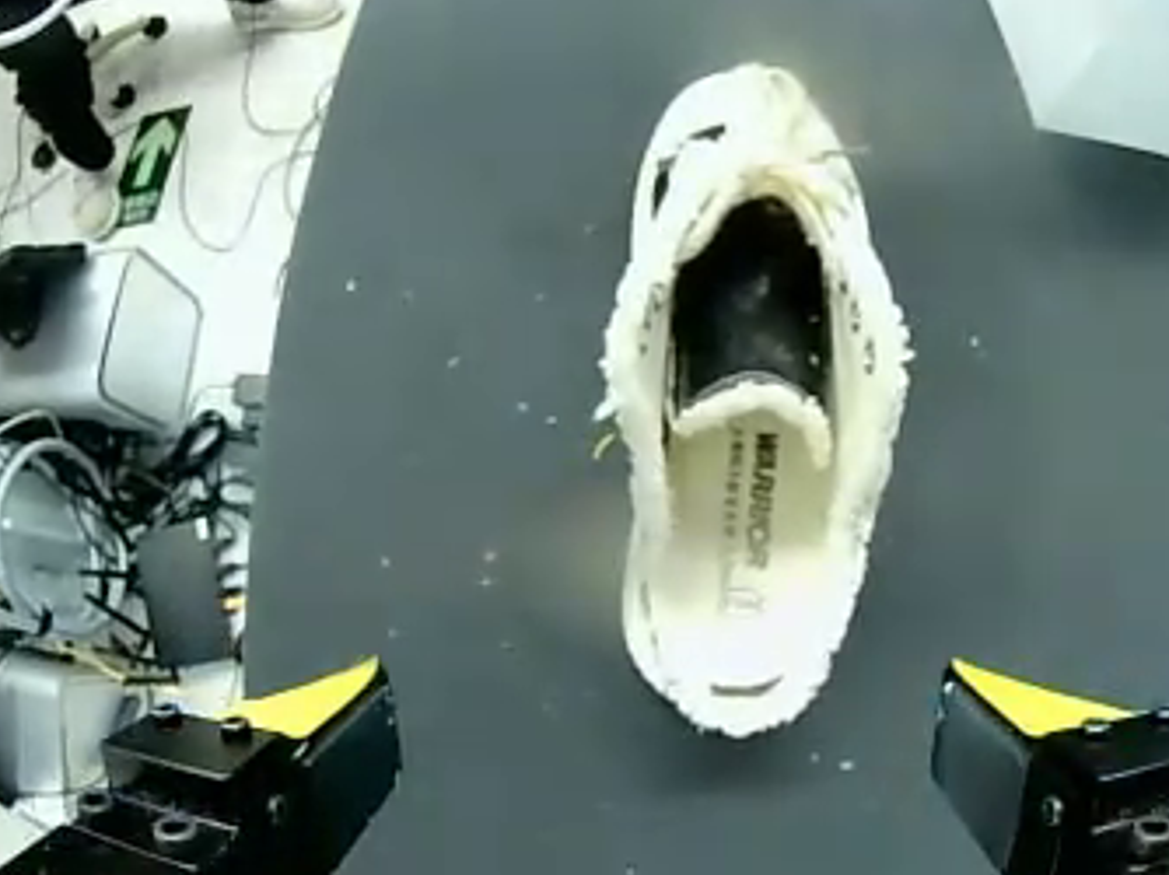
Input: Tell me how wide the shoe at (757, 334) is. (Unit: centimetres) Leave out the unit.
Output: 8.6
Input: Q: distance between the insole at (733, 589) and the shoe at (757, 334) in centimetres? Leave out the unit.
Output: 9.0
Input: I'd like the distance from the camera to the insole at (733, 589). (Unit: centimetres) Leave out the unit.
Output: 25.5
